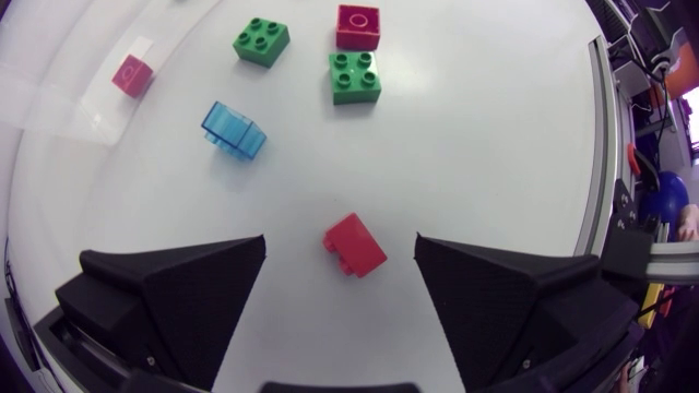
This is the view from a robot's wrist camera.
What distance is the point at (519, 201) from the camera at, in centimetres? 16.4cm
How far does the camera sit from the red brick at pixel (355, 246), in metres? 0.127m
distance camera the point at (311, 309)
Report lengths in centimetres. 15.1cm
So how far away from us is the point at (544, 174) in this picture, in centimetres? 16.8cm
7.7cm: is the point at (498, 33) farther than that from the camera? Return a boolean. true
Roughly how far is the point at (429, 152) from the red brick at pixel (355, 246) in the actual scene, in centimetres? 8.7cm
